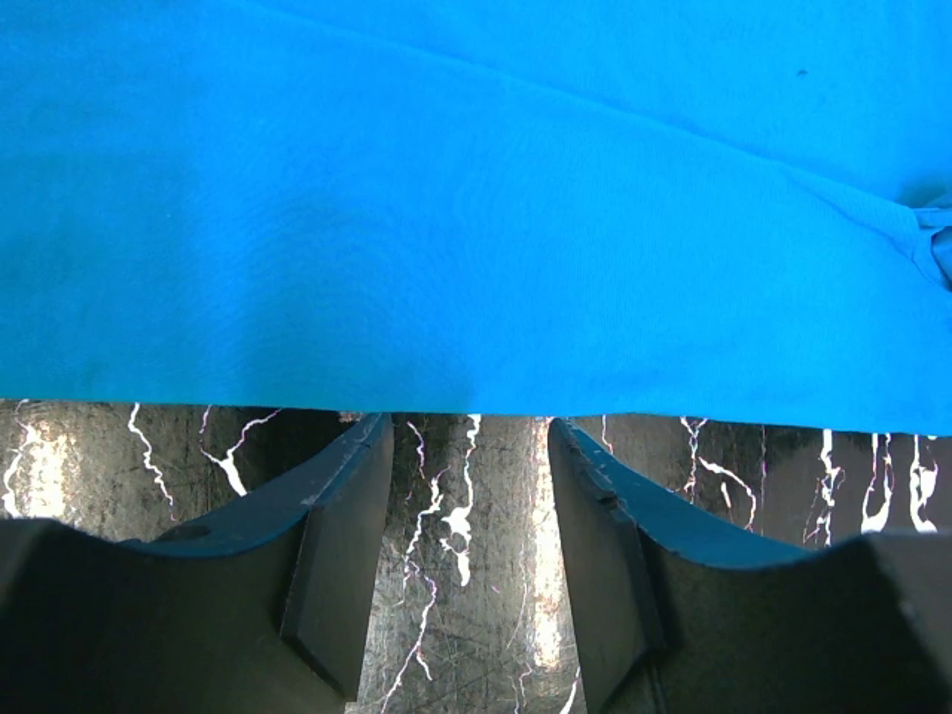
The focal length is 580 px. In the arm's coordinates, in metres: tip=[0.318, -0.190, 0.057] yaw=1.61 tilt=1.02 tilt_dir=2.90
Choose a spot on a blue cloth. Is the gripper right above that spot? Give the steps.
Blue cloth: at (570, 207)
Spot straight below the gripper: (414, 432)
Error right in the picture ≈ 0.056 m
Error up in the picture ≈ 0.083 m
Picture right, in the arm's axes = (cos(yaw), sin(yaw)) = (cos(1.61), sin(1.61)) = (-0.039, 0.999)
Picture up, in the arm's axes = (-sin(yaw), cos(yaw)) = (-0.999, -0.039)
Move = error right × picture right + error up × picture up = 0.056 × (-0.039, 0.999) + 0.083 × (-0.999, -0.039) = (-0.085, 0.053) m
Target = tip + move = (0.318, -0.190) + (-0.085, 0.053) = (0.233, -0.137) m
Distance to move = √((-0.085)² + 0.053²) = 0.100 m
Lined up (within 0.02 m)? 0.100 ≥ 0.02, so no
